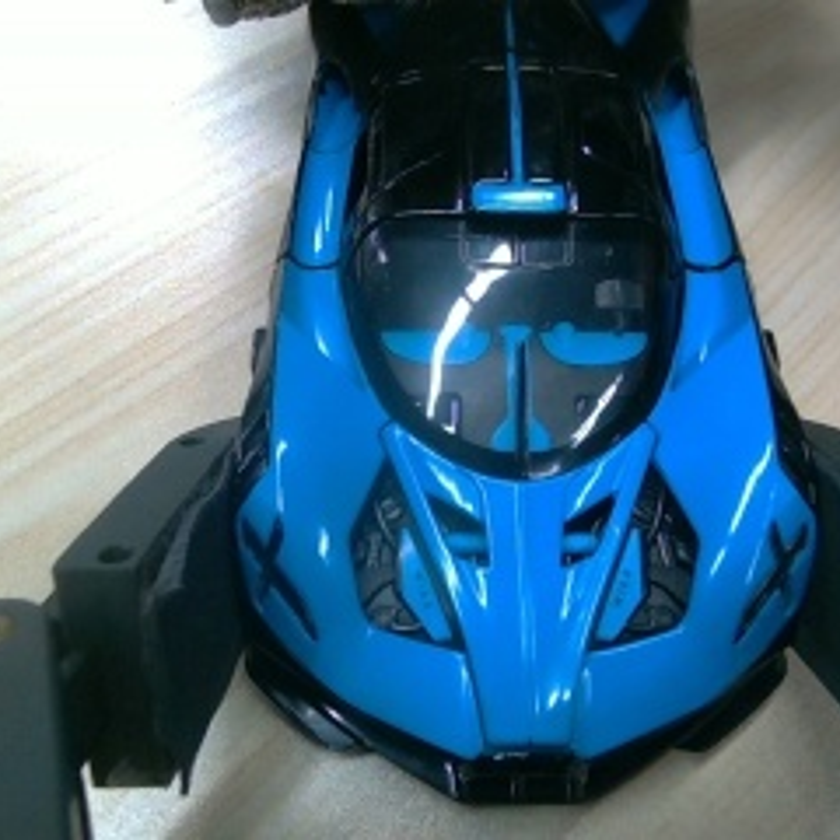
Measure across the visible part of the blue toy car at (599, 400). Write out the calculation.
Real size ≈ 5.9 cm
Opposite edges: (250, 400), (789, 400)
Size in pixels = 789 - 250 = 539 px
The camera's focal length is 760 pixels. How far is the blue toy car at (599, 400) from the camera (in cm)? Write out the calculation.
Depth = focal length * real size / size in pixels = 760 * 5.9 / 539 = 8.3 cm
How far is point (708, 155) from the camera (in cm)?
10.1
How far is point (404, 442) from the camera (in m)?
0.081
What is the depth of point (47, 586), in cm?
10.4
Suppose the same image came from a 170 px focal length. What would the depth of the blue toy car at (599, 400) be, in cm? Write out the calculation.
Depth = focal length * real size / size in pixels = 170 * 5.9 / 539 = 1.9 cm
